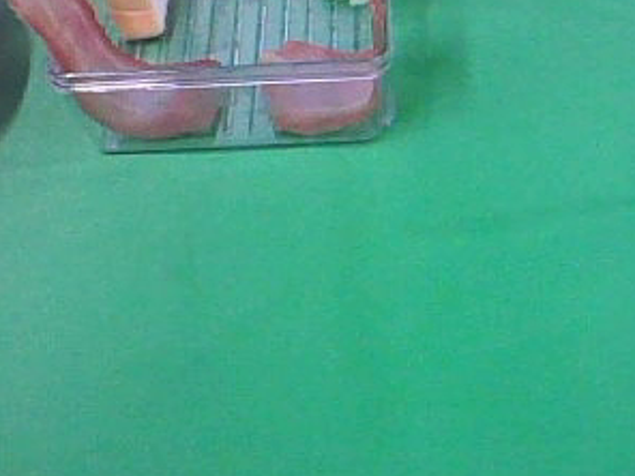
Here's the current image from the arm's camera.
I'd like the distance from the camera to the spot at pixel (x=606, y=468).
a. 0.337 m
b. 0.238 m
a.
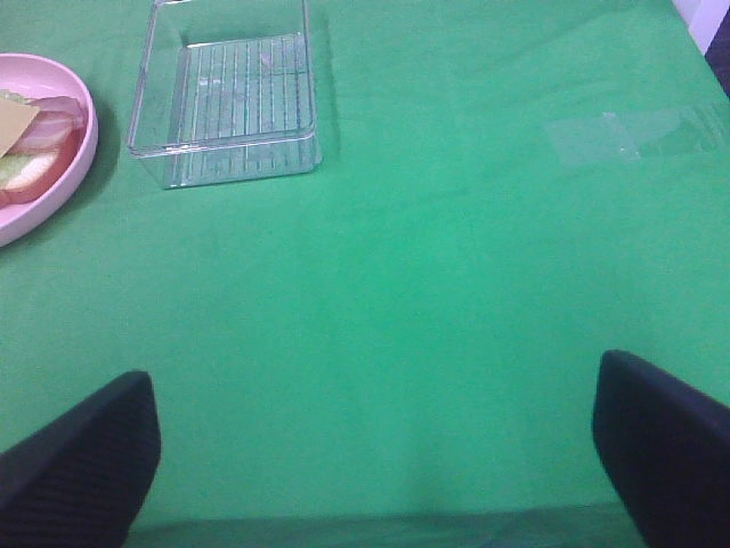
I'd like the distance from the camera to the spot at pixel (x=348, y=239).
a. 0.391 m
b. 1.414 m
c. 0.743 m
a.
